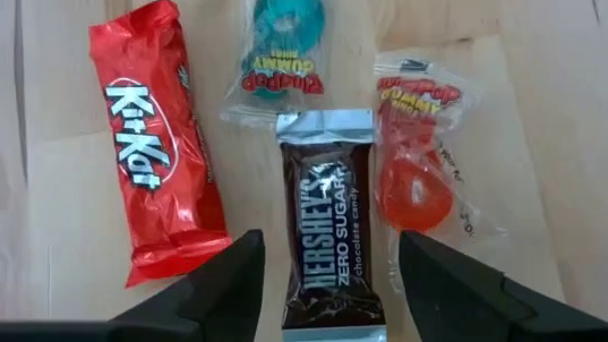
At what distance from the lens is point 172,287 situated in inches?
2.71

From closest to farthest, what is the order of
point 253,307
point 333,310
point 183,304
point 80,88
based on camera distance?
point 183,304, point 253,307, point 333,310, point 80,88

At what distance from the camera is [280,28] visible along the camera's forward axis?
0.128 meters

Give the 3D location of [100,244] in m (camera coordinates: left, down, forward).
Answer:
(0.070, 0.025, 0.123)

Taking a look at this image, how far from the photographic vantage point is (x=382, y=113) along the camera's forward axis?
0.417 ft

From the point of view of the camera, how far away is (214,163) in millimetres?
126

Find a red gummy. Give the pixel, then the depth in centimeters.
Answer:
[416,168], 12.0 centimeters

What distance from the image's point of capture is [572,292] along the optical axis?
115 mm

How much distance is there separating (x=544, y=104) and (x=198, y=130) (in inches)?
4.58

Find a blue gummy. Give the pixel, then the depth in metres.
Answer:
(279, 42), 0.127 metres

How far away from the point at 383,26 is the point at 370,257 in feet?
0.267

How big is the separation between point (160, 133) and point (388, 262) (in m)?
0.083

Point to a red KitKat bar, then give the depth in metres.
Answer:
(150, 144), 0.113 metres

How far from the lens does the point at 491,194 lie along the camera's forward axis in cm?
12.1

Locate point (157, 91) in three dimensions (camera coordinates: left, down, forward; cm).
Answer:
(4.6, -2.5, 11.5)

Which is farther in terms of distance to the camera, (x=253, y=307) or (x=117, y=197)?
(x=117, y=197)

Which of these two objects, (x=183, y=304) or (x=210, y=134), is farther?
(x=210, y=134)

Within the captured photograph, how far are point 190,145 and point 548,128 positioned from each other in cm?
11.8

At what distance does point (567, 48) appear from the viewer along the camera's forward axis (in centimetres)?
12.9

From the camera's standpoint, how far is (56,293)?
121mm
